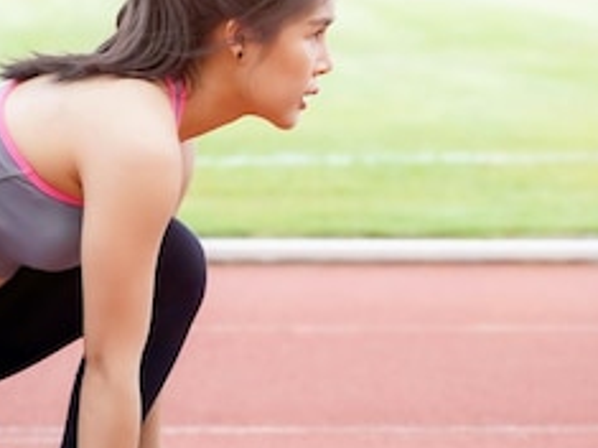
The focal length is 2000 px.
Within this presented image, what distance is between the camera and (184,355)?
7291 mm

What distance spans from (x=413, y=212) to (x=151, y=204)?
739 centimetres

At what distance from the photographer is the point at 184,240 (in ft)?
13.8

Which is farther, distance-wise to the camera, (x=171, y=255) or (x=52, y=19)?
(x=52, y=19)

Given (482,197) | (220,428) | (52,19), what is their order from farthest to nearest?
1. (52,19)
2. (482,197)
3. (220,428)

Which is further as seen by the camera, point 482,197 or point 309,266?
point 482,197

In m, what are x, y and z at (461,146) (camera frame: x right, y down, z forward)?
(1.13, -0.54, 13.89)

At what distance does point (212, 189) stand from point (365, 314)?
3.75 m

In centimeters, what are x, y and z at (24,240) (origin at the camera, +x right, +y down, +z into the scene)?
(-52, 3, 375)

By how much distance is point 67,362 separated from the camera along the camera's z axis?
7.07 metres

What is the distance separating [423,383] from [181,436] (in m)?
1.15

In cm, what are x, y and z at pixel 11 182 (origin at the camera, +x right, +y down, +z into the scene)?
(-53, -8, 372)

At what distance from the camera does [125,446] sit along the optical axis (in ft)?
12.1

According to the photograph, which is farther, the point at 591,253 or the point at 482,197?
the point at 482,197

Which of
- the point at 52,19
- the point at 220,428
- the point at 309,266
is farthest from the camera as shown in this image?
the point at 52,19

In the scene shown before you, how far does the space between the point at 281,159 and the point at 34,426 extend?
23.1ft

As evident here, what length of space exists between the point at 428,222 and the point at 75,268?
6507mm

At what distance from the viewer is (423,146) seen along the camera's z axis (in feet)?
45.7

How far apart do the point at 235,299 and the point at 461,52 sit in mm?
12396

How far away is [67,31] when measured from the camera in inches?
848

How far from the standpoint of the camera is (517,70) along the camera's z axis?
1895 centimetres

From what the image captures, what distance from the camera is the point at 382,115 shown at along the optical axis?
15.7m

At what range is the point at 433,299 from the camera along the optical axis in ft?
28.0
